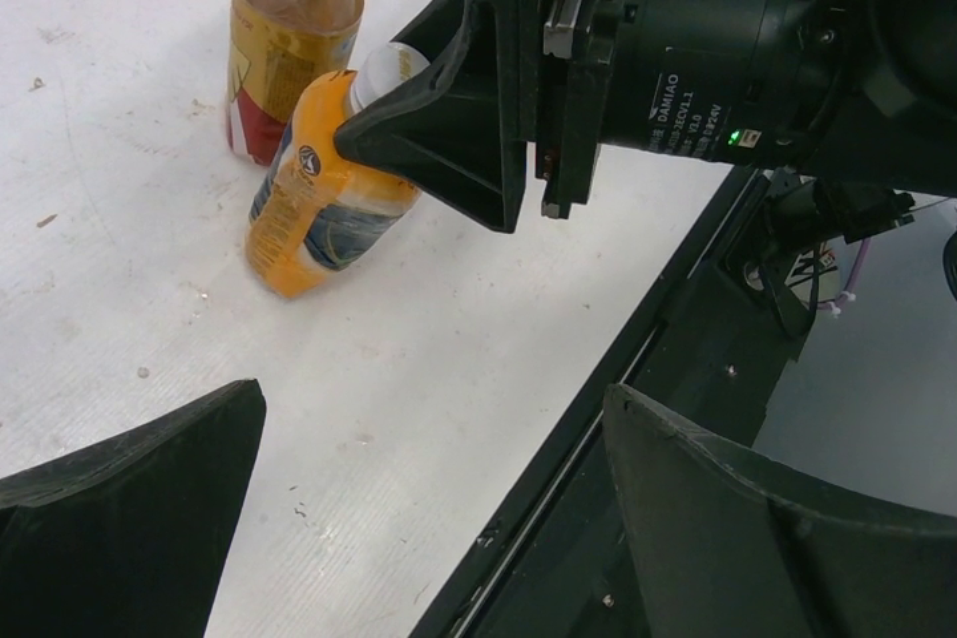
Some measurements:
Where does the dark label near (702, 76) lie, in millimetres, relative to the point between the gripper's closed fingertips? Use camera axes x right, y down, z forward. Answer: (73, -84, 4)
